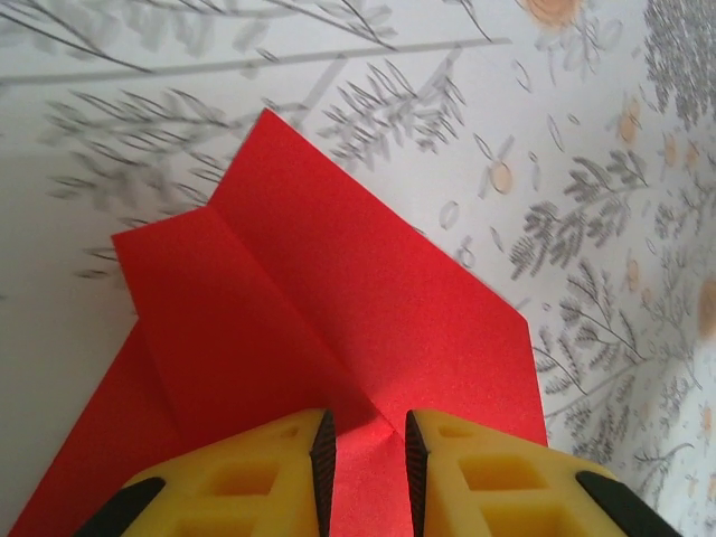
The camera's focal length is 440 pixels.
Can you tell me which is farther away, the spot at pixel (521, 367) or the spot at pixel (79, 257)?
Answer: spot at pixel (521, 367)
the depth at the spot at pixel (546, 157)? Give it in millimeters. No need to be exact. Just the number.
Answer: 145
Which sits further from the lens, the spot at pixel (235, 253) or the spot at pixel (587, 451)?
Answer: spot at pixel (587, 451)
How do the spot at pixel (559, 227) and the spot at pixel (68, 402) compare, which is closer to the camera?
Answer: spot at pixel (68, 402)
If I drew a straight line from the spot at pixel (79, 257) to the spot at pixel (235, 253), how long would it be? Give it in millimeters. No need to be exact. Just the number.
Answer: 25
